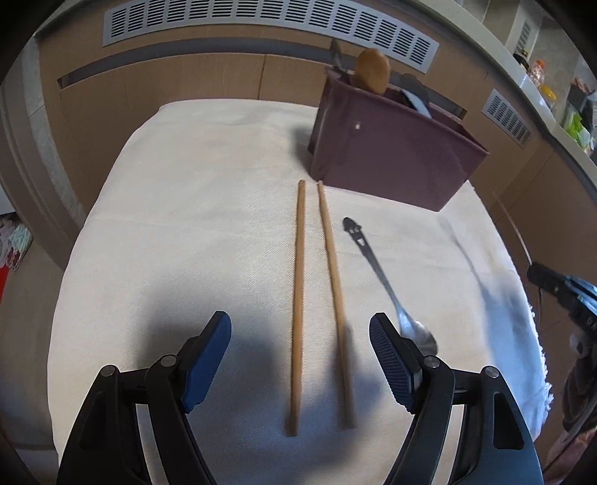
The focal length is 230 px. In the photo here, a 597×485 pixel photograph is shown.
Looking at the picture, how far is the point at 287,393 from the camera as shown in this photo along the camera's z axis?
0.373ft

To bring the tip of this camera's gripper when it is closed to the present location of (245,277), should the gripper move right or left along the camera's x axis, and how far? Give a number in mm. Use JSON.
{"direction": "left", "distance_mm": 36}

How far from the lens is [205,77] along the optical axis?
0.275 m

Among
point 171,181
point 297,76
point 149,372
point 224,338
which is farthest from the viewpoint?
point 297,76

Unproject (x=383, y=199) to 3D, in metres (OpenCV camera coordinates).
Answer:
(0.091, -0.057, 0.231)

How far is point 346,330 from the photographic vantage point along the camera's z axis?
0.470 ft

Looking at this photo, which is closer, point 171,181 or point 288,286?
point 288,286

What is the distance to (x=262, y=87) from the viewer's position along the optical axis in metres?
0.311

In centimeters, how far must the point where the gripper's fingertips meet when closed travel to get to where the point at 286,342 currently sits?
2.1

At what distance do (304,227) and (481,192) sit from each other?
2.423ft

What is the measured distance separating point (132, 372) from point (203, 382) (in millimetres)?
31

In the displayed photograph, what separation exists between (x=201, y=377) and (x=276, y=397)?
57 millimetres

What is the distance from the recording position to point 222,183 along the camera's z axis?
0.193m

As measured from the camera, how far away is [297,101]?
34.3 centimetres

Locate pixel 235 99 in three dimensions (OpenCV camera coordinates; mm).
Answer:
(-110, -264, 320)

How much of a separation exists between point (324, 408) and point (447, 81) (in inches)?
21.53

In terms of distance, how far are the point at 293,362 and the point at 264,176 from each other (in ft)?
0.538

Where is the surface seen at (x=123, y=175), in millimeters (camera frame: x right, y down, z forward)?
(-183, -80, 177)

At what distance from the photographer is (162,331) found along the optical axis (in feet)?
0.381

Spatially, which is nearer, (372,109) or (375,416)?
(375,416)

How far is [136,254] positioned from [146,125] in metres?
0.226

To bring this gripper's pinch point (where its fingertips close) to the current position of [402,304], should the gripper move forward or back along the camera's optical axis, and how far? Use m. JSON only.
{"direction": "forward", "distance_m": 0.033}

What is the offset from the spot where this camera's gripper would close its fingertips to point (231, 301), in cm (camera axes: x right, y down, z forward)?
(-4.3, -0.4, 0.8)

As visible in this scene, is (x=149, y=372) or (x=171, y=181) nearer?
(x=149, y=372)

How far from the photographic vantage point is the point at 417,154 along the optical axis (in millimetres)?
182

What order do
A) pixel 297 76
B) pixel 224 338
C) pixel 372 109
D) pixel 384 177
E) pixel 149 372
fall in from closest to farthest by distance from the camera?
pixel 149 372
pixel 224 338
pixel 372 109
pixel 384 177
pixel 297 76

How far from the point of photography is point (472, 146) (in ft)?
0.531
